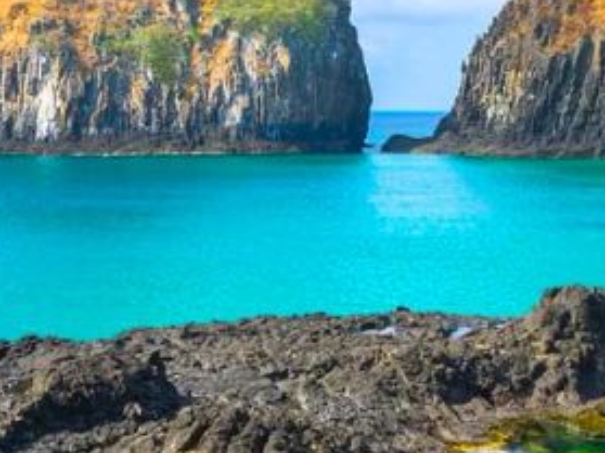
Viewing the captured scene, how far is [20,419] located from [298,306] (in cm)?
2320

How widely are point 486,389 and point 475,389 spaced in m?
0.27

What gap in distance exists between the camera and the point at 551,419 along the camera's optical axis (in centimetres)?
2980

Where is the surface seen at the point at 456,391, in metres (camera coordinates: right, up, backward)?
(3.33, -3.57, -30.40)

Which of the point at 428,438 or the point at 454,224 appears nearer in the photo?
the point at 428,438

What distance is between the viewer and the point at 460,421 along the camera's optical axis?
95.3 feet

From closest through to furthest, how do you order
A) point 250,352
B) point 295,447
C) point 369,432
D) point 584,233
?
point 295,447
point 369,432
point 250,352
point 584,233

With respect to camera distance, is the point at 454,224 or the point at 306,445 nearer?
the point at 306,445

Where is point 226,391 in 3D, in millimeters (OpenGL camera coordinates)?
(-1605, -3531, -30618)

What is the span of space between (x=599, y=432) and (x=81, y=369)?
34.7 ft

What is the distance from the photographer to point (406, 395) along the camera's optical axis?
2976 centimetres

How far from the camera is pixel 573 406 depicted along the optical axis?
30.7 m

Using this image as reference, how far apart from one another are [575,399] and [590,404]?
1.15 ft

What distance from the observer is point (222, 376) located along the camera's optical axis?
32.1m

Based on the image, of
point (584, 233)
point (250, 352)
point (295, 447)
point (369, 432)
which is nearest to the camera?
point (295, 447)

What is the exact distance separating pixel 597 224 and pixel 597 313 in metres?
42.6

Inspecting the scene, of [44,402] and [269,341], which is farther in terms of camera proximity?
[269,341]

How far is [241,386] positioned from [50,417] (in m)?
5.99

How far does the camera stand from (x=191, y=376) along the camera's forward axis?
1268 inches

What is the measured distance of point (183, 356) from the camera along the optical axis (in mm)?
34457

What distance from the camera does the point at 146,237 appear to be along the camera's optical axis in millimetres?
69450

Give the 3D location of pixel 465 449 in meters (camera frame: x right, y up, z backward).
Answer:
(3.16, -4.35, -27.31)

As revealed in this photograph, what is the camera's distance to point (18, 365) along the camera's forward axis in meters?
33.2
